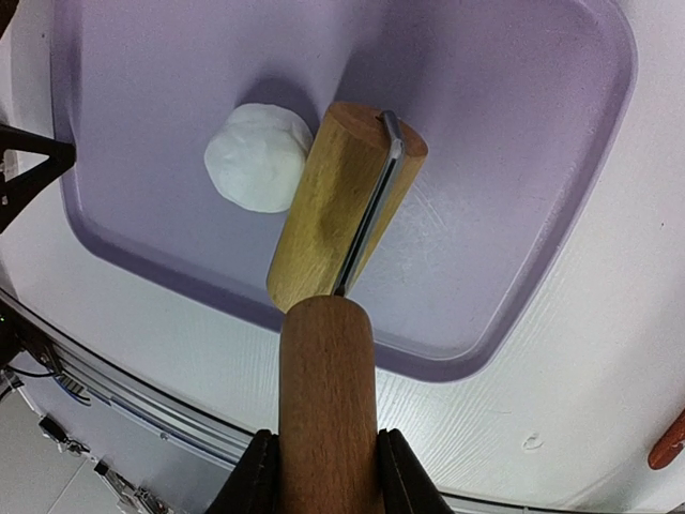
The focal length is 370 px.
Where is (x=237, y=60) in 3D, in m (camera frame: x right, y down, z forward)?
(-0.046, -0.094, 0.154)

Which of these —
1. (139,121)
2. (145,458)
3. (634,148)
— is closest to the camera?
(634,148)

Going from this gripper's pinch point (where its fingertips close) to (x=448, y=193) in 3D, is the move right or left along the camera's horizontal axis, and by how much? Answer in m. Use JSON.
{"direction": "right", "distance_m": 0.050}

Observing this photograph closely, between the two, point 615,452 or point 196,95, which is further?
point 615,452

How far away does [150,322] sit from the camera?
0.280m

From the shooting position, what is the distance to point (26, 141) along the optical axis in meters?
0.163

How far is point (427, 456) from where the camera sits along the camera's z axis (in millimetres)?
277

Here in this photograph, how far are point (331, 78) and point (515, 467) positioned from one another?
12.84 inches

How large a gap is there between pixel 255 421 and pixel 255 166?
25.8 cm

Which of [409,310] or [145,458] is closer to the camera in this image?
[409,310]

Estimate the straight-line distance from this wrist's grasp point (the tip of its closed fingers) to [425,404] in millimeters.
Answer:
167

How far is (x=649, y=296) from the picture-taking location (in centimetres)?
15.5

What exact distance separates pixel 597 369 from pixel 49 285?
492 mm

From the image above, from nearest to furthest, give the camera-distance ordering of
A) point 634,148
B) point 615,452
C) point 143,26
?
point 634,148
point 143,26
point 615,452

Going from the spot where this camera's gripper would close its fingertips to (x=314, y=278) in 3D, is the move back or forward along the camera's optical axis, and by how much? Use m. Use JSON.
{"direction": "forward", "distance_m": 0.052}

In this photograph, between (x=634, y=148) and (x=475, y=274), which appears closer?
(x=634, y=148)

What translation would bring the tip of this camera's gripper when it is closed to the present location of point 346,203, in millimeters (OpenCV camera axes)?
(2, -70, 32)

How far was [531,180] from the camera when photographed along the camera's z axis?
0.487ft

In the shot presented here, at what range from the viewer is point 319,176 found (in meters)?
0.127

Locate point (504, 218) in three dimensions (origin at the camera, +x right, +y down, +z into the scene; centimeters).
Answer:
(8.0, -1.8, 16.1)

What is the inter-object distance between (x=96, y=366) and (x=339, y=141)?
39.5 cm

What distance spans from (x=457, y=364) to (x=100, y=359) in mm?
373

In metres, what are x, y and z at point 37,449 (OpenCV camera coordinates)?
(-1.316, 0.848, 1.110)

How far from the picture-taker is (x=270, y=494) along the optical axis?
71 millimetres

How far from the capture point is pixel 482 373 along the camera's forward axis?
213mm

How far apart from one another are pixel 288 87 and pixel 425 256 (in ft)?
0.347

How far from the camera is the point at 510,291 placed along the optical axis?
0.179 meters
